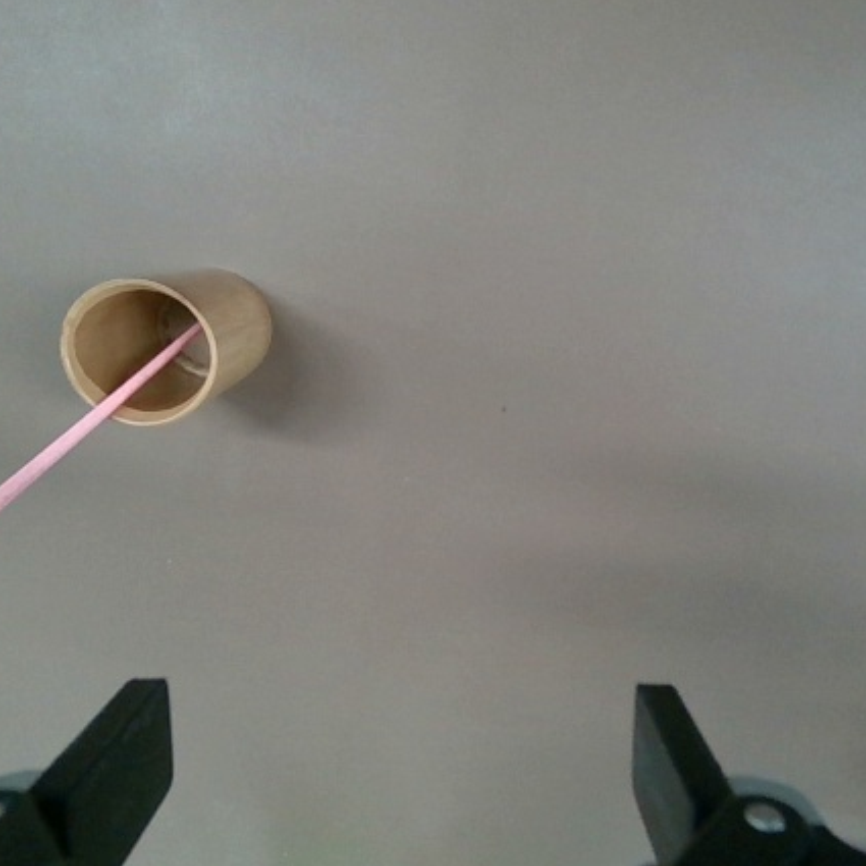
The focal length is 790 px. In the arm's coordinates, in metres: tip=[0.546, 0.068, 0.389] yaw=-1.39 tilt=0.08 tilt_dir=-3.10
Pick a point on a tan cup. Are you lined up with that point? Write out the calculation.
Tan cup: at (121, 320)
Where the gripper would land: (449, 391)
Offset right in the image ≈ -0.200 m
Offset up in the image ≈ 0.057 m
Image right, in the arm's axes = (cos(yaw), sin(yaw)) = (cos(-1.39), sin(-1.39)) = (0.180, -0.984)
Image up, in the arm's axes = (-sin(yaw), cos(yaw)) = (0.984, 0.180)
Move = offset right × image right + offset up × image up = -0.200 × (0.180, -0.984) + 0.057 × (0.984, 0.180) = (0.020, 0.207) m
Goal = tip + move = (0.546, 0.068) + (0.020, 0.207) = (0.566, 0.275) m
Length of the move = √(0.020² + 0.207²) = 0.208 m
Lined up (within 0.02 m)? 0.208 ≥ 0.02, so no
